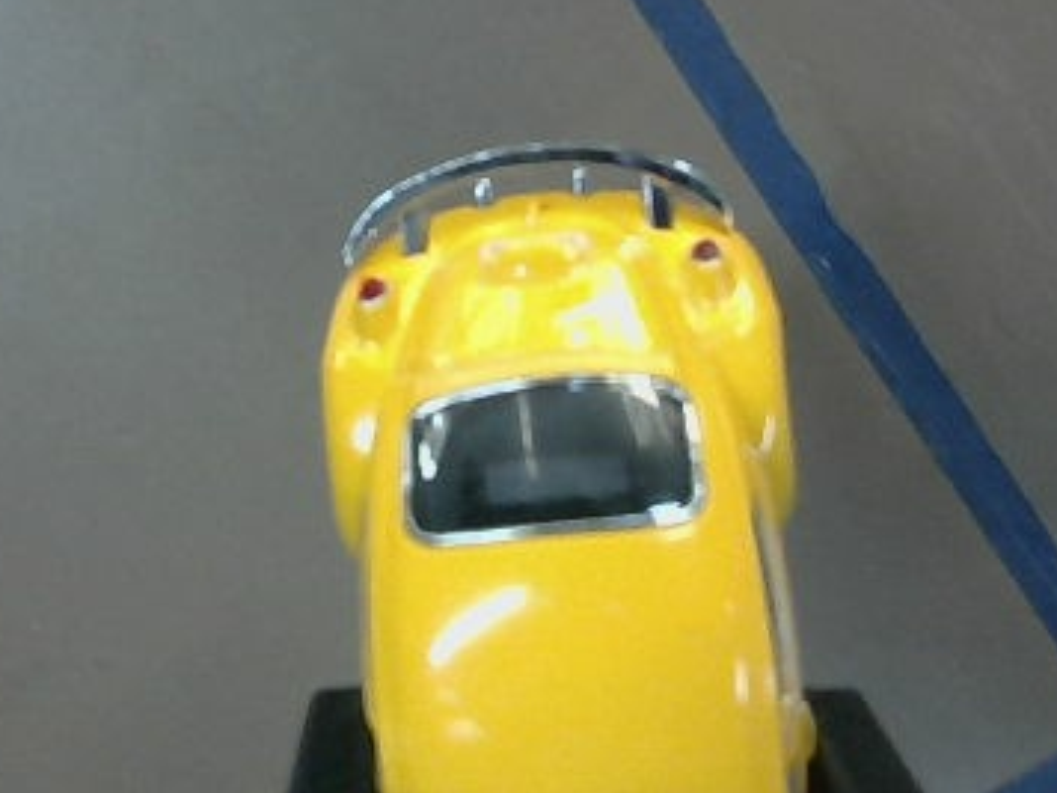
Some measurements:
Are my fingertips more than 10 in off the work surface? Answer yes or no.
No.
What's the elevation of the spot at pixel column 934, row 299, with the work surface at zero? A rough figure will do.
About 0 in.
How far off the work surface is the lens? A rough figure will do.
About 10 in.
